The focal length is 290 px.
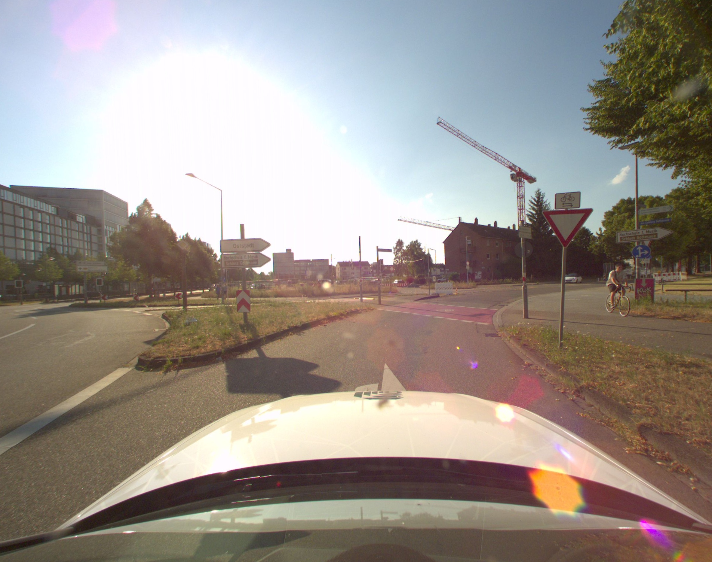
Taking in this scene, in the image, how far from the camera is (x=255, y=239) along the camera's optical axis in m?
10.2

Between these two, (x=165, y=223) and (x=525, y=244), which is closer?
(x=525, y=244)

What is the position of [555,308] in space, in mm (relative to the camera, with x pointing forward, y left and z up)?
(11949, -8553, -1161)

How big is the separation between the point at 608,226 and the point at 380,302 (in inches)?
3094

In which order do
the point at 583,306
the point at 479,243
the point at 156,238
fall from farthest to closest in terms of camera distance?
the point at 479,243 → the point at 156,238 → the point at 583,306

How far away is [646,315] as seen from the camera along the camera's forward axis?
8.97 metres

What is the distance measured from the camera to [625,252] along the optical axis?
179 feet

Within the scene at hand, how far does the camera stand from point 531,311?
1170cm

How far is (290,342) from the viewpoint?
743 cm

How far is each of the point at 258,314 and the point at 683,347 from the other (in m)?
13.1

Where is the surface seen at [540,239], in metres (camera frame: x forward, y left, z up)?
(57.32, -37.98, 8.32)

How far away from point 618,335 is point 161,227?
5276cm

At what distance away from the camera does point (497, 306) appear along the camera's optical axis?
1423cm

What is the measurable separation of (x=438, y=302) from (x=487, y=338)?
10799mm

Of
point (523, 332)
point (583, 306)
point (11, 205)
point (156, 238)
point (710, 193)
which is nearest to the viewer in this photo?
point (523, 332)

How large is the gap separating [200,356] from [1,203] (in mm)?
116440

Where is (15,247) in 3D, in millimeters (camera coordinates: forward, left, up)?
(83687, 90125, 8683)

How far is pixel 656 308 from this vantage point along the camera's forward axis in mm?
9607

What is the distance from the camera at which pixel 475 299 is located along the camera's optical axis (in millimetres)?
17959

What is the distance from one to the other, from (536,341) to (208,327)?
903 centimetres

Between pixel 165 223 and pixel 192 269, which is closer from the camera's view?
pixel 165 223

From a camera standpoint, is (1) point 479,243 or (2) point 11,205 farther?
(2) point 11,205

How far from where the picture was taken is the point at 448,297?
20836 millimetres
